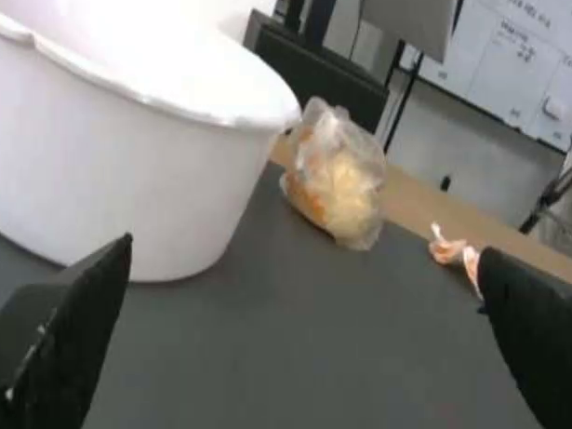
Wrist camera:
What's the camera depth reading for the surface at (552, 138) in cm? Digits only.
Answer:
286.4
Out of the surface at (563, 57) and the surface at (267, 296), which one is the farther away?
Answer:
surface at (563, 57)
From where this photo was taken, how far away is the surface at (17, 2) in cm? Digits only.
Answer:
31.2
For this image, is the camera closer to the surface at (192, 166) or not, when compared with the surface at (238, 10)?
Answer:
yes
How far would I have to move to get from the surface at (17, 2) to the surface at (267, 296) in a straight line in cm? Digits only.
Answer:
23.0
